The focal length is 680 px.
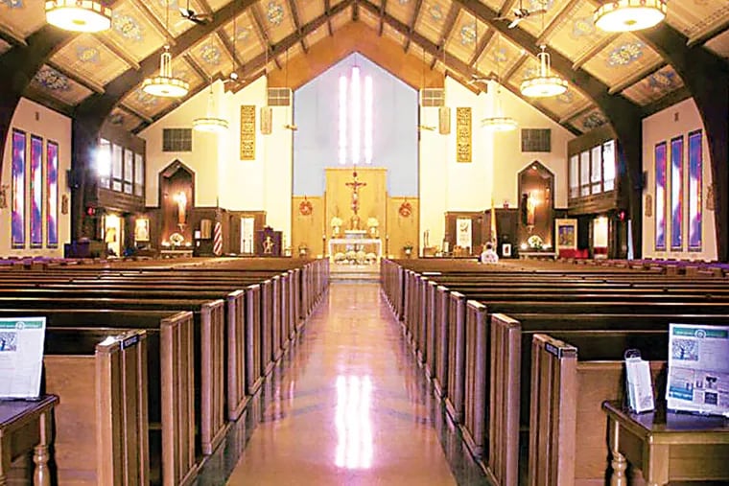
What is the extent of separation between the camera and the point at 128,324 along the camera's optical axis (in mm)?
3232

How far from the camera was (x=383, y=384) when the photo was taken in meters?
5.04

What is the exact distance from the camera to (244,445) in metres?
3.57

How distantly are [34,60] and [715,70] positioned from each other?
11.8 meters

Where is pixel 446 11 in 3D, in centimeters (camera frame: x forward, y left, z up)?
(1698, -205, 577)

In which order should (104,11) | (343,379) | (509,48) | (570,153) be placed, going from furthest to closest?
1. (570,153)
2. (509,48)
3. (104,11)
4. (343,379)

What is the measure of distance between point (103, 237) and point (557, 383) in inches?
685

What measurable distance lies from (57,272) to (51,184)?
871cm

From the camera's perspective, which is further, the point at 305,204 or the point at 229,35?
the point at 305,204

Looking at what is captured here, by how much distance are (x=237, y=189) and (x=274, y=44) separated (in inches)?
182

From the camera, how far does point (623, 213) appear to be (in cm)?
1658

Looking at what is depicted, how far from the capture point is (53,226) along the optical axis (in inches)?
591

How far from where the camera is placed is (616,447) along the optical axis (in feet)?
6.90

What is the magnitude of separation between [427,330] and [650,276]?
105 inches

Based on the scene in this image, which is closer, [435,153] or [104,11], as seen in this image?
[104,11]

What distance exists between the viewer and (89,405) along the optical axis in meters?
2.40

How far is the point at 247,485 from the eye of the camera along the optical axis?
2992 millimetres

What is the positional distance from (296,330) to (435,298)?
3.04 m

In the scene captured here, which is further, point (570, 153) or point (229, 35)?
point (570, 153)

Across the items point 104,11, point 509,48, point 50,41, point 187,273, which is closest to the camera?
point 187,273

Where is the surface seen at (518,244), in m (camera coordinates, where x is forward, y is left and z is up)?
(20.47, -4.63, -0.06)

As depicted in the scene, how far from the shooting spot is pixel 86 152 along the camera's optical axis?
1573 cm

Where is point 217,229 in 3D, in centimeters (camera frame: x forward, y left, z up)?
(2006, 434, 40)
